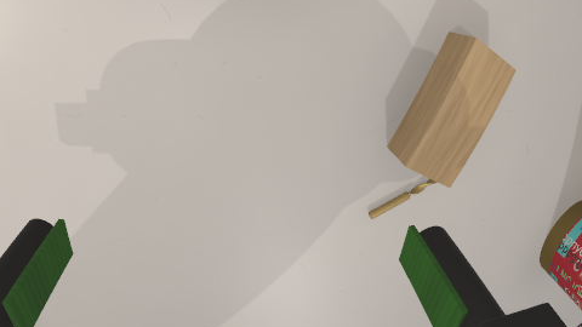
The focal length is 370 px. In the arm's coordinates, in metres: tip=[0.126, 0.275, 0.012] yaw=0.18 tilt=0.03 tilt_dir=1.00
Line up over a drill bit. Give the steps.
Drill bit: at (399, 200)
Going straight down, the gripper lands at: (234, 146)
Error right in the image ≈ 0.089 m
Error up in the image ≈ -0.030 m
Image right, in the arm's axes = (cos(yaw), sin(yaw)) = (cos(0.18), sin(0.18)) = (0.984, 0.179)
Image up, in the arm's axes = (-sin(yaw), cos(yaw)) = (-0.179, 0.984)
Move = error right * image right + error up * image up = 0.089 * (0.984, 0.179) + (-0.030) * (-0.179, 0.984) = (0.093, -0.014) m
Goal = tip + move = (0.126, 0.275) + (0.093, -0.014) = (0.219, 0.261) m
Distance to move = sqrt(0.093^2 + (-0.014)^2) = 0.094 m
Already lined up (within 0.02 m)? 0.094 >= 0.02, so no
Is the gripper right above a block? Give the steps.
Block: at (451, 109)
Going straight down, the gripper lands at: (234, 146)
Error right in the image ≈ 0.096 m
Error up in the image ≈ 0.027 m
Image right, in the arm's axes = (cos(yaw), sin(yaw)) = (cos(0.18), sin(0.18)) = (0.984, 0.179)
Image up, in the arm's axes = (-sin(yaw), cos(yaw)) = (-0.179, 0.984)
Move = error right * image right + error up * image up = 0.096 * (0.984, 0.179) + 0.027 * (-0.179, 0.984) = (0.090, 0.044) m
Goal = tip + move = (0.126, 0.275) + (0.090, 0.044) = (0.216, 0.319) m
Distance to move = sqrt(0.090^2 + 0.044^2) = 0.100 m
Lined up (within 0.02 m)? 0.100 >= 0.02, so no
